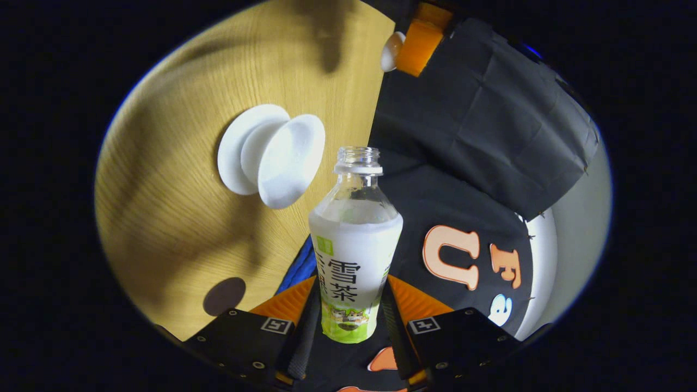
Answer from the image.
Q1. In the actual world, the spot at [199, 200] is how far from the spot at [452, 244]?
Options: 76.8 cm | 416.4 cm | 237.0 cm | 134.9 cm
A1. 76.8 cm

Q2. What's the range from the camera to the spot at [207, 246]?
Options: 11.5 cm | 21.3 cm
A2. 11.5 cm

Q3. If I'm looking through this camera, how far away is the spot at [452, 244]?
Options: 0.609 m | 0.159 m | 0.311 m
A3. 0.609 m

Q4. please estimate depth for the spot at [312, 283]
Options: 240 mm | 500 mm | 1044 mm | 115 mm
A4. 115 mm

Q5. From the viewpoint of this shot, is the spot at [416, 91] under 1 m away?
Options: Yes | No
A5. Yes

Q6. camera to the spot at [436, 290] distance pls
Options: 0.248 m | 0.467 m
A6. 0.467 m

